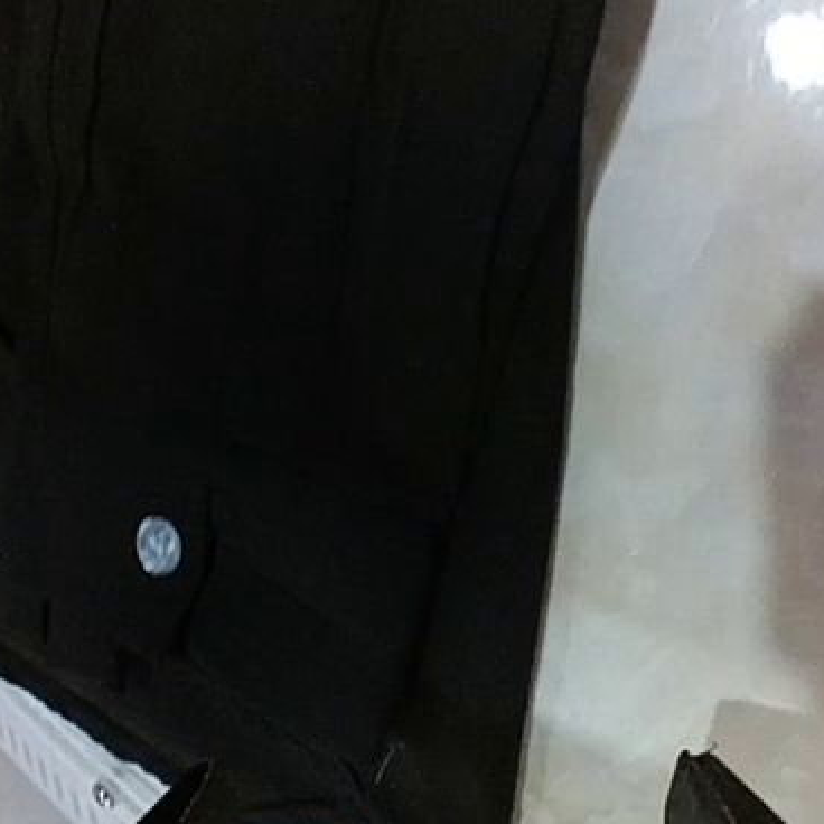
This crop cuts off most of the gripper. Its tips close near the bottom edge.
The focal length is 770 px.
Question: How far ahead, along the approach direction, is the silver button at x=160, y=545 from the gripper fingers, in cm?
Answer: Roughly 6.3 centimeters.

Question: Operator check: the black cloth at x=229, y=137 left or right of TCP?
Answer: Left.

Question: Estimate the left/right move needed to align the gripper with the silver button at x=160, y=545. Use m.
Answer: Left: 0.061 meters.

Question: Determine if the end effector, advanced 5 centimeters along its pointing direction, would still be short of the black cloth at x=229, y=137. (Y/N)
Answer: Y.

